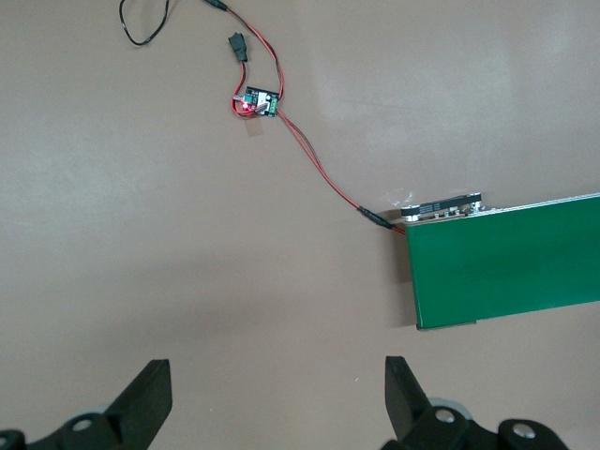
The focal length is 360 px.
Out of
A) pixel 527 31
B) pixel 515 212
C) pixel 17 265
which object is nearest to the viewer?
pixel 515 212

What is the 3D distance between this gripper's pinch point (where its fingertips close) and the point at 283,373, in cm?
46.9

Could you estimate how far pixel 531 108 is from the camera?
0.537 meters

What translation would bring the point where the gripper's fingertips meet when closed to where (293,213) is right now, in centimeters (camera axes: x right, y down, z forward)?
(-0.4, -8.7, 39.9)

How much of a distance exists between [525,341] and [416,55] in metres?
0.483

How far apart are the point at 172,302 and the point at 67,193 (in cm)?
23.5

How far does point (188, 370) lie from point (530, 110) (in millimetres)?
673

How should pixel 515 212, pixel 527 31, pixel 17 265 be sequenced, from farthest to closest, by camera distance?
1. pixel 17 265
2. pixel 527 31
3. pixel 515 212

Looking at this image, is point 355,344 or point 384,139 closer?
point 384,139

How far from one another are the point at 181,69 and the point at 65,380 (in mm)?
541

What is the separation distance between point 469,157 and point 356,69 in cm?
21.4

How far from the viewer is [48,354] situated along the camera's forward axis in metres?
0.599

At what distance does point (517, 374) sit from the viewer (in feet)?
1.948

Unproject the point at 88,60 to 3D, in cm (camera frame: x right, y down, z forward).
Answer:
(-31.8, -25.1, 53.5)

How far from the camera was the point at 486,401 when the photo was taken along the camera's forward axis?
1.970 feet

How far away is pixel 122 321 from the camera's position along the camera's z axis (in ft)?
1.934

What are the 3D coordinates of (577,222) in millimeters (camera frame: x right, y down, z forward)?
(372, -9, 488)

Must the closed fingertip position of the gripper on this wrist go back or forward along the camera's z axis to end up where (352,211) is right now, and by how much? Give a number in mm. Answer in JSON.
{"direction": "forward", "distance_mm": 397}

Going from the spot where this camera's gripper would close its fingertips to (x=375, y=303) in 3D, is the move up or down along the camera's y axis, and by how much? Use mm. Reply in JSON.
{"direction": "down", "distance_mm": 56}

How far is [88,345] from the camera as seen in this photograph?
59.6 centimetres

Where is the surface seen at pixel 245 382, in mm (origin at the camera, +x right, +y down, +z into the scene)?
(-96, 256, 601)

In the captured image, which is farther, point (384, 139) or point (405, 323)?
point (405, 323)

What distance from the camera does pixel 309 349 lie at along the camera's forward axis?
59.2 centimetres

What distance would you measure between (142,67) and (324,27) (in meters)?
0.275

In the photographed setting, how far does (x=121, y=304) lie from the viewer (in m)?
0.586

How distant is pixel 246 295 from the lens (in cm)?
58.1

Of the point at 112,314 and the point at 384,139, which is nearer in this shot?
the point at 384,139
